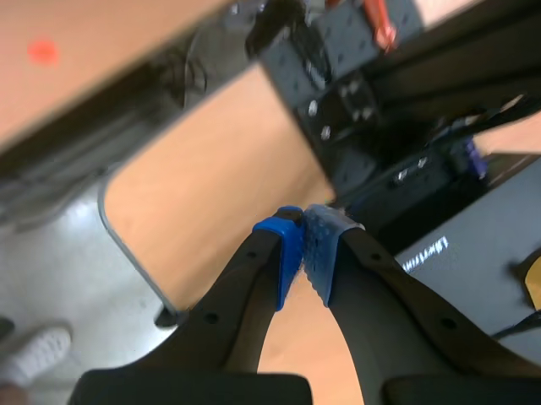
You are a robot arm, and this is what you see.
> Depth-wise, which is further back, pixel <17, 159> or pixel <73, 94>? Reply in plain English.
Pixel <17, 159> is farther.
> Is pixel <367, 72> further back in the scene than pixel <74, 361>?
no
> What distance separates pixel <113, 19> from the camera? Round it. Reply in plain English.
Roughly 34 cm from the viewpoint.
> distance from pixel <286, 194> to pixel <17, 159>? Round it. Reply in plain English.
40 cm
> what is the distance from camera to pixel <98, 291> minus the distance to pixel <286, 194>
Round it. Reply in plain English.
65 cm more distance.
